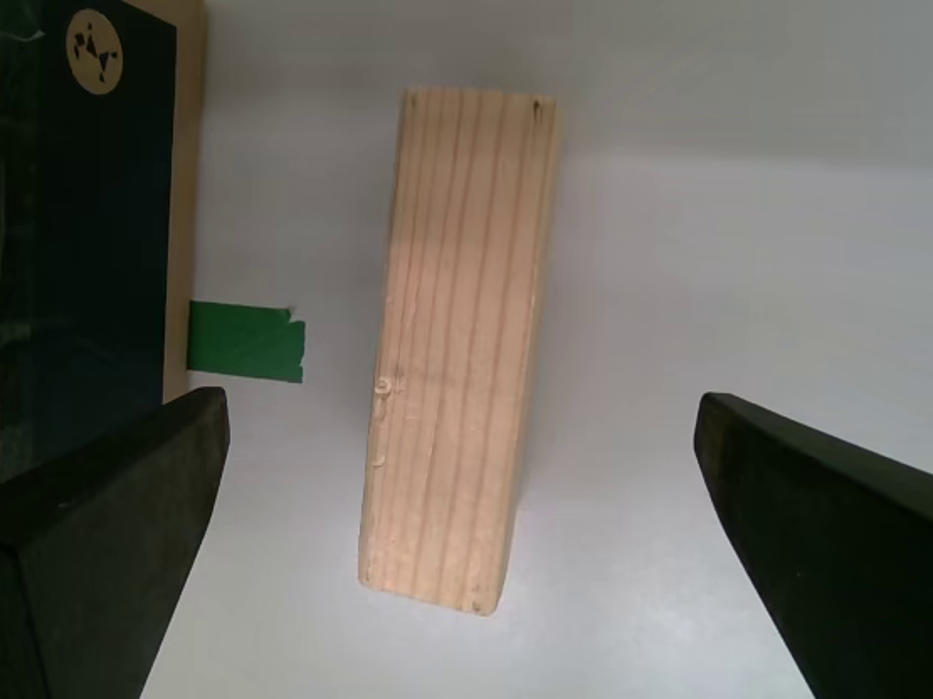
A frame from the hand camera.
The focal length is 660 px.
Prompt: Quick check: width of the wooden block seen at x=471, y=207? Round it.
Response: Approx. 4 centimeters.

Prompt: The length of the wooden block seen at x=471, y=207 is what? Round it.
Response: Approx. 13 centimeters.

Prompt: i need the depth for the wooden block seen at x=471, y=207
Round it.
Response: Approx. 16 centimeters.

